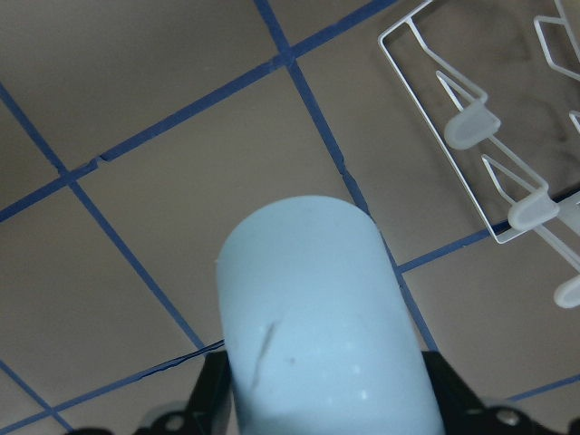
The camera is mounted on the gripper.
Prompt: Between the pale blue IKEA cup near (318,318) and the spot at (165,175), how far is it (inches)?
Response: Somewhere around 12.5 in.

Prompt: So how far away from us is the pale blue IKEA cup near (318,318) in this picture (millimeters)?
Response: The depth is 118 mm.

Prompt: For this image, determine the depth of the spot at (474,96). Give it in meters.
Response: Looks like 0.358 m.

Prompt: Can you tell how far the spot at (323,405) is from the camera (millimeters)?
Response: Close to 106 mm.

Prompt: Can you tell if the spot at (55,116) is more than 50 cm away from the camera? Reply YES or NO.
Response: NO

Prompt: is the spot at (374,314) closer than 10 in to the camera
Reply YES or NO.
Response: YES

